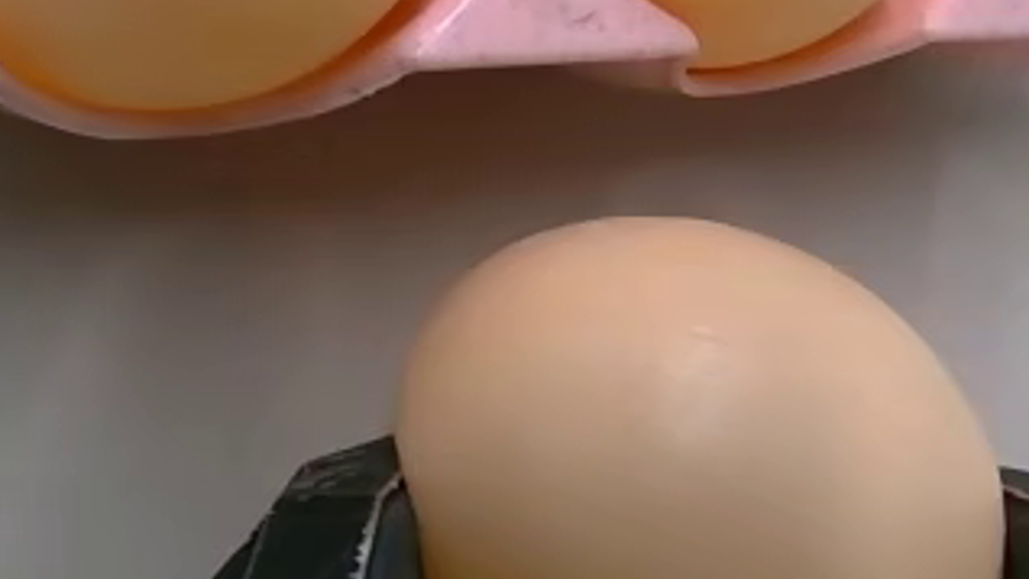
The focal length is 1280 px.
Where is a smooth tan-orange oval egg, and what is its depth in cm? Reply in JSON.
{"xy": [697, 509], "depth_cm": 7.6}
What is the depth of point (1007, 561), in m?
0.088
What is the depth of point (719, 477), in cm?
7.7
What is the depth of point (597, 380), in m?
0.078
